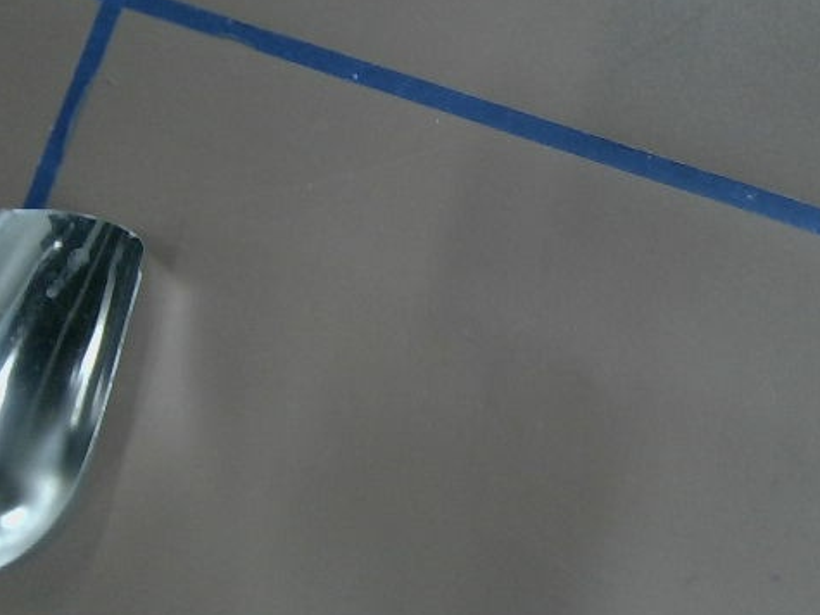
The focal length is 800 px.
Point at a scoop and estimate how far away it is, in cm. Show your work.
Pixel: (56, 277)
Endpoints: (56, 211), (56, 522)
Size in pixels = 522 − 211 = 311 px
True size ≈ 12.6 cm
Distance = focal length × true size ÷ size in pixels = 800 × 12.6 ÷ 311 = 32.4 cm
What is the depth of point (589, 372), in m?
0.32
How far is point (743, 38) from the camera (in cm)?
32.4
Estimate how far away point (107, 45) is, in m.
0.34
